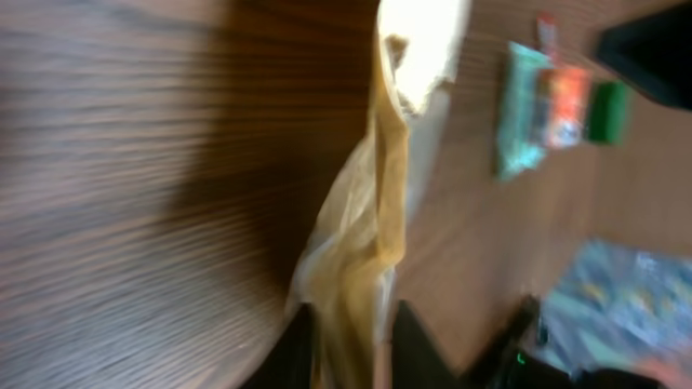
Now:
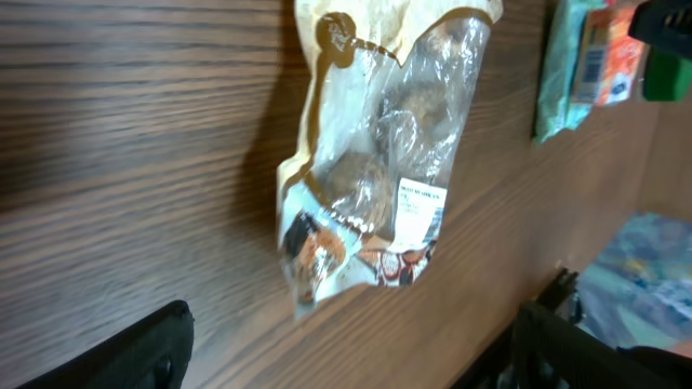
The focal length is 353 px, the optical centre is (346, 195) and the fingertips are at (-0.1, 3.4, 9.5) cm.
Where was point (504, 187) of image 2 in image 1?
[473, 220]
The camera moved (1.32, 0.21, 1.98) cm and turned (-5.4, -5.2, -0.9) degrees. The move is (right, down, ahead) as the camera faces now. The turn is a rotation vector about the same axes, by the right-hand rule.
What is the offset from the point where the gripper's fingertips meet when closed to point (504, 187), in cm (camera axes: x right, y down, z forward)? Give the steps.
Match in image 1: (473, 220)
Lens distortion: small
Corrected for the turn = (473, 220) rotated by (5.4, 5.2, 0.9) degrees = (510, 189)
Disparity in x = 510 − 504 = 6 px, too small to triangulate
Depth by eye ≈ 31.8 cm
Right of the camera = (x − centre x) × depth ÷ focal length = (504 − 346) × 31.8 ÷ 353 = 14.2 cm
Down from the camera = (y − centre y) × depth ÷ focal length = (187 − 195) × 31.8 ÷ 353 = -0.7 cm
From the fingertips = (right, down, depth) − fingertips = (14.2, -0.7, 31.8) − (-0.1, 3.4, 9.5) = (14.3, -4.1, 22.3) cm
Between the fingers? no
